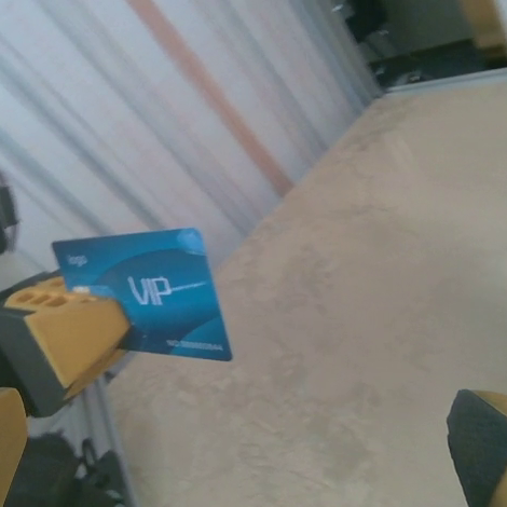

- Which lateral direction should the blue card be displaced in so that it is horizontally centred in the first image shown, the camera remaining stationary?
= right
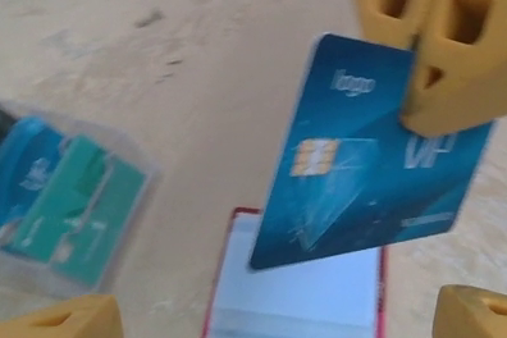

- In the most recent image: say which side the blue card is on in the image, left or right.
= right
